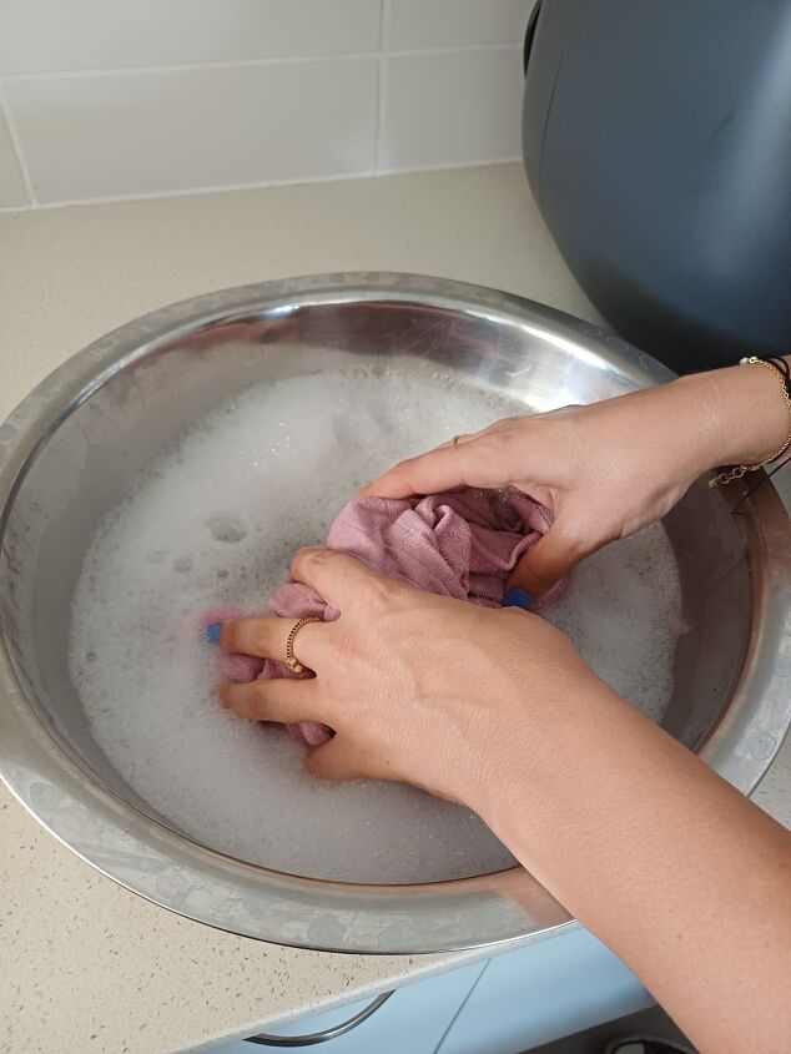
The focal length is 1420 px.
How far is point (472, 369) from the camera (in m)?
0.766
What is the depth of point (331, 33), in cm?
80.2
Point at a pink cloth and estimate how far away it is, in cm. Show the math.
Position in the image: (416, 558)
Edge pixels: (223, 667), (530, 498)
Span in the image = sqrt((530 - 223)^2 + (667 - 498)^2) = 350 px
Real span ≈ 16.0 cm
Depth = focal length * real span / span in the image = 1420 * 16.0 / 350 = 64.9 cm
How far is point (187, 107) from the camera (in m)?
0.813
